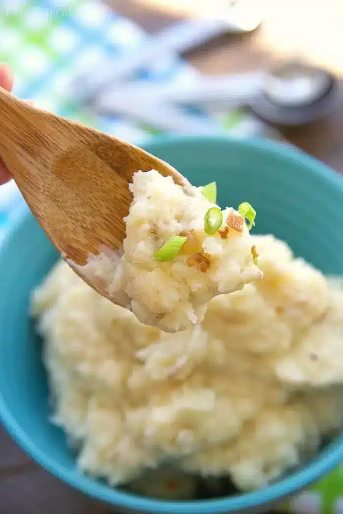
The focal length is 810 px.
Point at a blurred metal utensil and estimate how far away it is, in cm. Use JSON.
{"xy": [165, 46], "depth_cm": 53.3}
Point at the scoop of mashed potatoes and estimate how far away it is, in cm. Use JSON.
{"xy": [188, 267], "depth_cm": 28.9}
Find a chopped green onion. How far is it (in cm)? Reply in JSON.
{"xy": [170, 249], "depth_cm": 28.4}
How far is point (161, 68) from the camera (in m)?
0.523
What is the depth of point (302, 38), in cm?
55.6
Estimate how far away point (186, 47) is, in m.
0.541
